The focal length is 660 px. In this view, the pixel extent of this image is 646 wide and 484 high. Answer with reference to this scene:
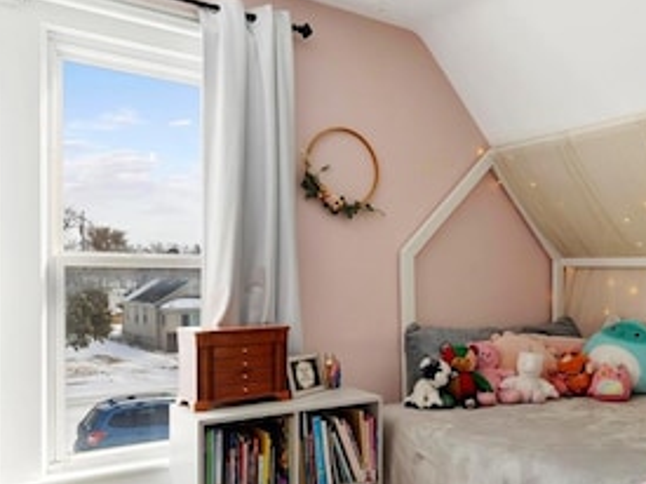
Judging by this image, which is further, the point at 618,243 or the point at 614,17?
the point at 618,243

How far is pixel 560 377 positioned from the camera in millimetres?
2933

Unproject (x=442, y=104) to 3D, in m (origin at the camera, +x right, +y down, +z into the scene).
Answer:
(0.63, -0.70, 3.43)

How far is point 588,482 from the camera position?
5.81 feet

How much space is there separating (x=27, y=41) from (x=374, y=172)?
4.53 feet

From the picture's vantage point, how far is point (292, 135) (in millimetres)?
2906

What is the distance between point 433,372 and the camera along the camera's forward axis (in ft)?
9.44

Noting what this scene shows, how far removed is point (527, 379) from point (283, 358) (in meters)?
1.10

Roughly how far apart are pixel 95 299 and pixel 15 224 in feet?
1.27

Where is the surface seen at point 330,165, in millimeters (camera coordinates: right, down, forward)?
(62, -335, 3106)

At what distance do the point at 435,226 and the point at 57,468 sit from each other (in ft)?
6.13

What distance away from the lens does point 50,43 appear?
2.81 metres

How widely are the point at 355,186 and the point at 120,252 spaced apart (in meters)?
1.01

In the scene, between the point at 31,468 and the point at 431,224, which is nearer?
the point at 31,468

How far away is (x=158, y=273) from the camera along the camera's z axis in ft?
9.65

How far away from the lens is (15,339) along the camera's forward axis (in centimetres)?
262

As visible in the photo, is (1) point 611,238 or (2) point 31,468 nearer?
(2) point 31,468

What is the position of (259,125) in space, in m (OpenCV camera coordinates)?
(-0.22, -0.45, 2.86)

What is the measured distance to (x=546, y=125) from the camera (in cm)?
313

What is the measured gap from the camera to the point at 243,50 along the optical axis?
283cm

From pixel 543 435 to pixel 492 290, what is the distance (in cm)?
133
